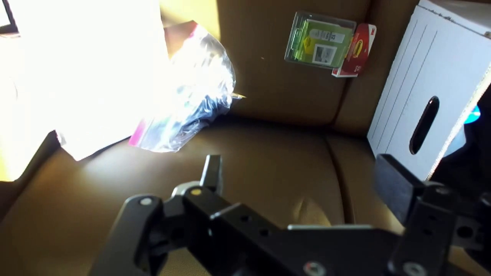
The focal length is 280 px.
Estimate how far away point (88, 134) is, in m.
0.51
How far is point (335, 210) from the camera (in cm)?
52.4
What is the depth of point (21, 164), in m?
0.49
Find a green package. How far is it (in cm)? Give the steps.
Location: (322, 42)
Edge pixels: (289, 35), (349, 46)
Span in the image = sqrt((349 - 289)**2 + (46 - 35)**2) = 61 px
Actual span ~ 12.4 cm
Distance = focal length * actual span / span in the image = 280 * 12.4 / 61 = 56.9 cm
